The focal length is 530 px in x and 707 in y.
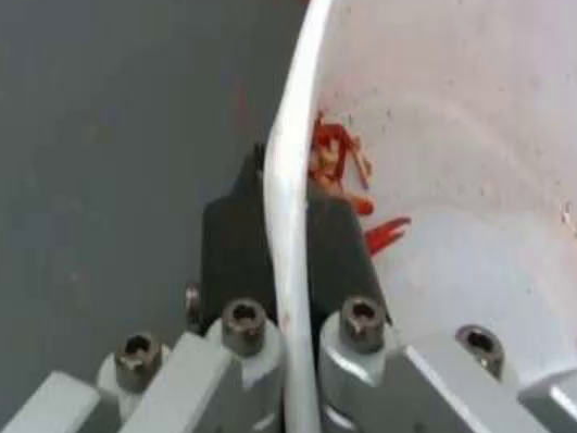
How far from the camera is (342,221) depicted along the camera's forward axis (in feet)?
0.40

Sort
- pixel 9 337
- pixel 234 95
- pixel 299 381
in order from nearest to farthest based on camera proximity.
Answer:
pixel 299 381 < pixel 9 337 < pixel 234 95

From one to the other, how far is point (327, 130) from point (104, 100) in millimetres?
101

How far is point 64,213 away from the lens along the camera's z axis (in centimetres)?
20.0

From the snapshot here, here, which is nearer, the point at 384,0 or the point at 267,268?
the point at 267,268

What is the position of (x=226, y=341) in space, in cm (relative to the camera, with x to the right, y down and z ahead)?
(-1.1, 1.6, 9.2)

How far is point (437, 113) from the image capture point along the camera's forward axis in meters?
0.21

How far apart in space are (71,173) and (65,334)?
0.167ft

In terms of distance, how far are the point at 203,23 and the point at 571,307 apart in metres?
0.19

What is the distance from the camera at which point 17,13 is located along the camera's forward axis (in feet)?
0.72

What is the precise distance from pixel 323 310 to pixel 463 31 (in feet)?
0.42

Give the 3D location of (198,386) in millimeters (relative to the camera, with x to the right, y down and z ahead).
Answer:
(-13, 18, 73)

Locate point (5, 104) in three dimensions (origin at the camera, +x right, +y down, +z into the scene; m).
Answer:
(-0.118, -0.035, 0.205)

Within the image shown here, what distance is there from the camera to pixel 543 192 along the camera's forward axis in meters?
0.22

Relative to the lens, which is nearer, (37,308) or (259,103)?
(37,308)

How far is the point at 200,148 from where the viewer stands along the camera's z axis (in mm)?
236

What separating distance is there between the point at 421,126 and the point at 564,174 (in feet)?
0.20

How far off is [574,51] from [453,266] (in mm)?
73

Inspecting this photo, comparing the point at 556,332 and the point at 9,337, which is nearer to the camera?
the point at 9,337

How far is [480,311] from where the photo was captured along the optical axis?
0.21 m

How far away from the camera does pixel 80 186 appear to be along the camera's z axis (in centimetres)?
20.7

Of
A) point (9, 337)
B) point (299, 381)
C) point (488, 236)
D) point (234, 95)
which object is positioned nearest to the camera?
point (299, 381)

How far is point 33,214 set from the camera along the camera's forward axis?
0.20m
